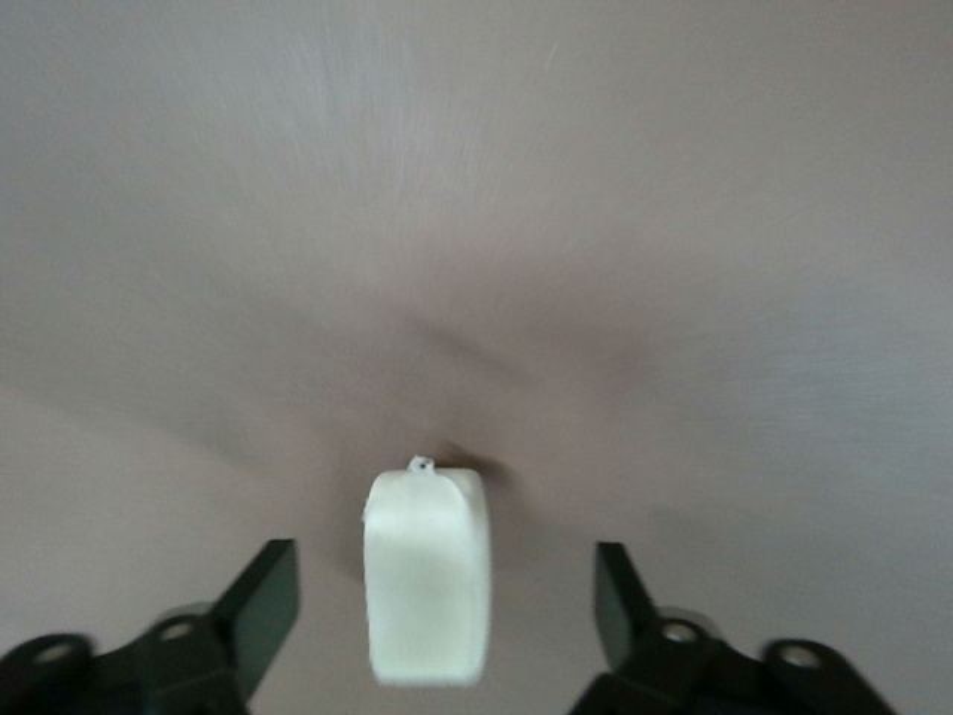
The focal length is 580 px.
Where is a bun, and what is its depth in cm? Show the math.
Pixel: (428, 572)
Endpoints: (425, 459), (430, 685)
Apparent size = sqrt((430 - 425)**2 + (685 - 459)**2) = 226 px
Real size ~ 6.8 cm
Distance from the camera = focal length * real size / apparent size = 580 * 6.8 / 226 = 17.5 cm
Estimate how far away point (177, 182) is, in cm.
18.4
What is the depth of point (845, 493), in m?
0.192
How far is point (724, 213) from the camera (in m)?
0.174
